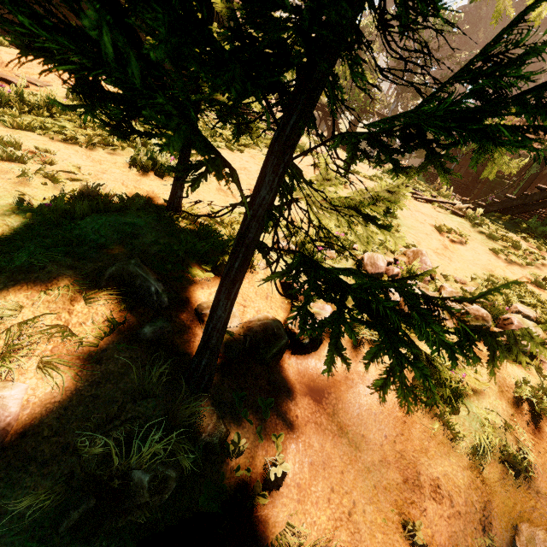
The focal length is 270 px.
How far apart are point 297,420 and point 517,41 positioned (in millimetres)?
2207

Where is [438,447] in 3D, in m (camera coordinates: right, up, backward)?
(1.43, -1.51, -2.37)

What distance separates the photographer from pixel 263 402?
6.25 ft

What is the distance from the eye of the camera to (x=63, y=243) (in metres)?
2.21

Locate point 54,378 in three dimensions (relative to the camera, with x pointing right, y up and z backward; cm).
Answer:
(-114, -54, -142)

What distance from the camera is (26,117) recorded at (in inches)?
169

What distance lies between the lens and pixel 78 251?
2199mm

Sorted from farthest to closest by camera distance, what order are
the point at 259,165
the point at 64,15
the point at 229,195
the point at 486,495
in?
the point at 259,165 > the point at 229,195 > the point at 486,495 > the point at 64,15

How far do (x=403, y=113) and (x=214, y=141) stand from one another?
6.34 metres

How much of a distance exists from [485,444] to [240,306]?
8.45 ft

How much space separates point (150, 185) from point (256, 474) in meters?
3.58

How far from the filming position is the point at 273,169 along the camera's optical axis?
1113 mm

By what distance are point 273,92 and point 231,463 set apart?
1.94 m

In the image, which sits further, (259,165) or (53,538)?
(259,165)

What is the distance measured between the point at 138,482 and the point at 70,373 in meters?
0.66

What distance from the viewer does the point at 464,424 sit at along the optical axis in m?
2.56

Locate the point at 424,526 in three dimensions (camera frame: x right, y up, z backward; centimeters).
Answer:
(112, -187, -202)

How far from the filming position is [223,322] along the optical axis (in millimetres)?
1452

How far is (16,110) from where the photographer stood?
4195mm

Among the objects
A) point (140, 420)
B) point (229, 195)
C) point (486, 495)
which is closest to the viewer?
point (140, 420)

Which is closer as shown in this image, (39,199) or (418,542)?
(418,542)

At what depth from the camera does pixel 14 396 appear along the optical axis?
130cm

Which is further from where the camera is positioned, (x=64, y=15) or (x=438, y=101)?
(x=438, y=101)
